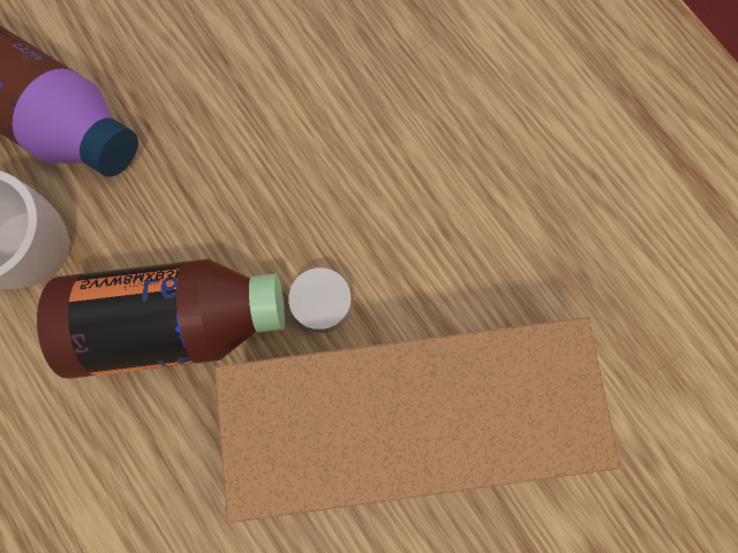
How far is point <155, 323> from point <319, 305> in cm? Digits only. 8
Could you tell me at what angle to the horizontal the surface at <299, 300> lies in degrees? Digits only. 0
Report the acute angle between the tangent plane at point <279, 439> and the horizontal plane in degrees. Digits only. 0
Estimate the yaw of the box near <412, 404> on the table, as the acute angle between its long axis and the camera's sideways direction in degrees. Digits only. 8
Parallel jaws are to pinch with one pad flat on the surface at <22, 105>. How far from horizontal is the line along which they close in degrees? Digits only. 71
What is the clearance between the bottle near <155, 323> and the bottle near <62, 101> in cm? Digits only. 6
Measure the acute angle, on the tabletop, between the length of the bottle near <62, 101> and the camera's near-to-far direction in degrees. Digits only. 57
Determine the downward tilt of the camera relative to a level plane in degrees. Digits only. 79
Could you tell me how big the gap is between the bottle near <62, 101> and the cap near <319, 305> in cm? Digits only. 12
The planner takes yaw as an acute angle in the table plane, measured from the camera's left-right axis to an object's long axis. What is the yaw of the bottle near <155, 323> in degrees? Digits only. 7
